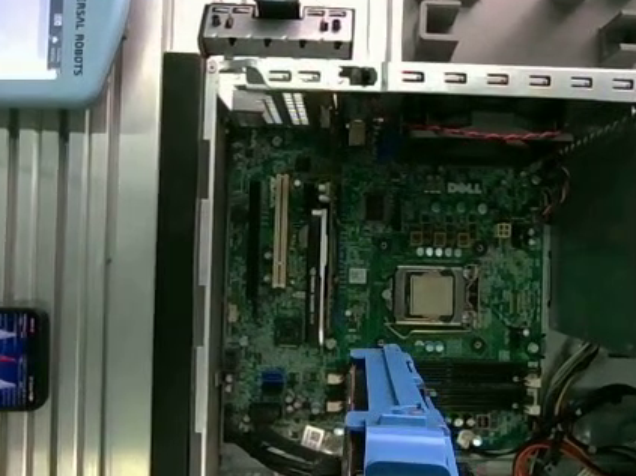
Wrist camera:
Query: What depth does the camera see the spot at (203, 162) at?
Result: about 31.2 centimeters
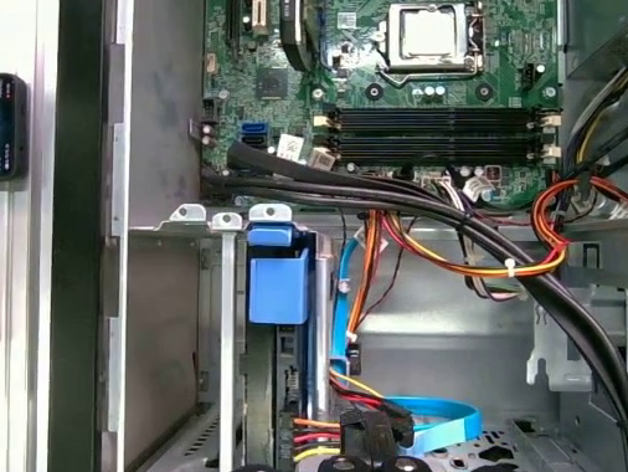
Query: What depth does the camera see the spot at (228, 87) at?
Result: about 35.0 centimeters
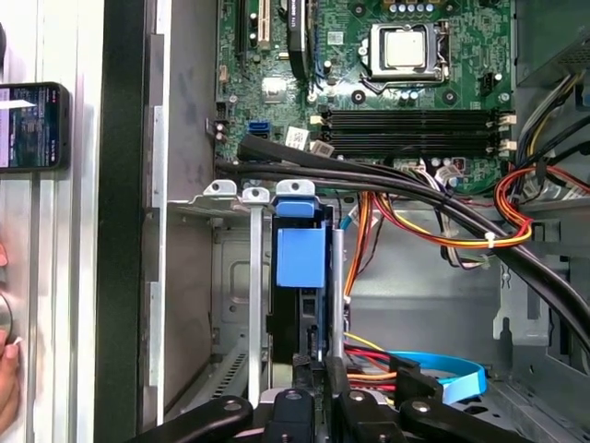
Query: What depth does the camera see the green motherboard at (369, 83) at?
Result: about 30.5 centimeters
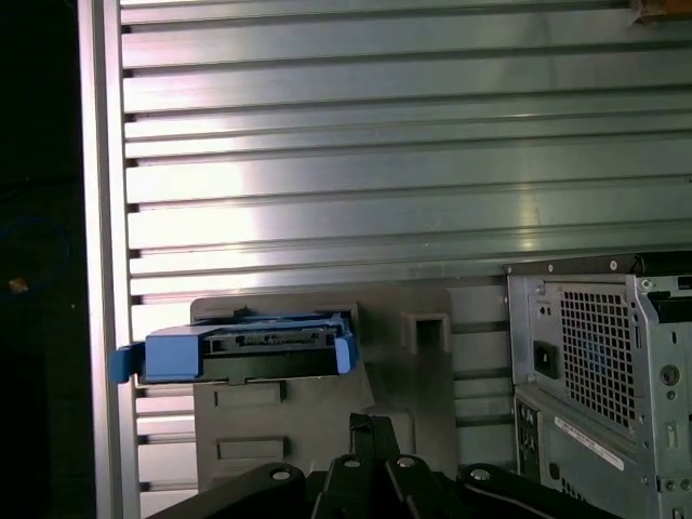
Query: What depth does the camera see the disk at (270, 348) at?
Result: about 21.1 centimeters
